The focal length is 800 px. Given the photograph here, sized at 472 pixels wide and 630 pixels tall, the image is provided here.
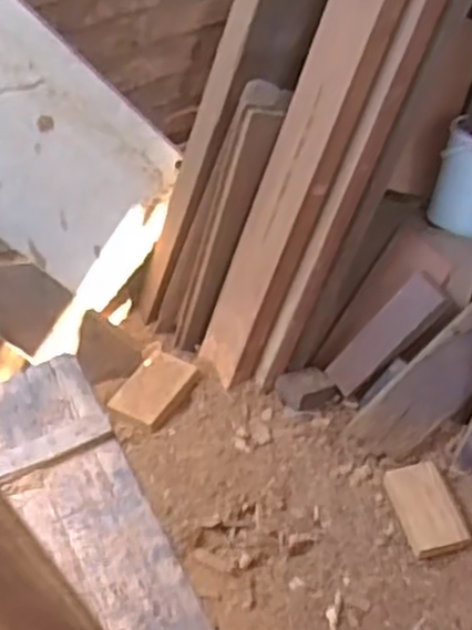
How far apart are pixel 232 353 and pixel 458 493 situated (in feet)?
1.67

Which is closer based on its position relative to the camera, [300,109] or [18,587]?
[18,587]

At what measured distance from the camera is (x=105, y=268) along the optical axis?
5.517 feet

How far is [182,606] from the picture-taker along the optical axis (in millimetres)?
747

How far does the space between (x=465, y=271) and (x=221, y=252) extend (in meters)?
0.47

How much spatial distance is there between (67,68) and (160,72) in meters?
0.23

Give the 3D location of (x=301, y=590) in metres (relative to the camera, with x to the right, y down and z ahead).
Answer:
(0.113, 0.476, 1.338)

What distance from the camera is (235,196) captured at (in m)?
1.53

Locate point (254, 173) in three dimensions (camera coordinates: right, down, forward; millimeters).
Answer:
(35, -253, 1506)

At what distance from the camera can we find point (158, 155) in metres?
1.66

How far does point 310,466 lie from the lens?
4.874ft

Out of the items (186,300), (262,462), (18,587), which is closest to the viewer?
(18,587)

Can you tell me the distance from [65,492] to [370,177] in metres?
0.80

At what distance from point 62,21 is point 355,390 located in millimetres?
860

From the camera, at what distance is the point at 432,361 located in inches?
57.23

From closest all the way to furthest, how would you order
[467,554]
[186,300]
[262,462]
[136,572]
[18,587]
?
[18,587]
[136,572]
[467,554]
[262,462]
[186,300]

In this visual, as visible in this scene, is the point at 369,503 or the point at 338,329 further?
the point at 338,329

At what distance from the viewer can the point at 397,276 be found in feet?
4.98

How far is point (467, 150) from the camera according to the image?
1.48 metres

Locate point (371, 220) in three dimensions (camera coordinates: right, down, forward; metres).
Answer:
(0.248, -0.169, 1.487)

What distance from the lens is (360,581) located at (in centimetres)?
133.8

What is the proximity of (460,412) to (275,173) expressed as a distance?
0.56m

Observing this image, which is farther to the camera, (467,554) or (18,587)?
(467,554)
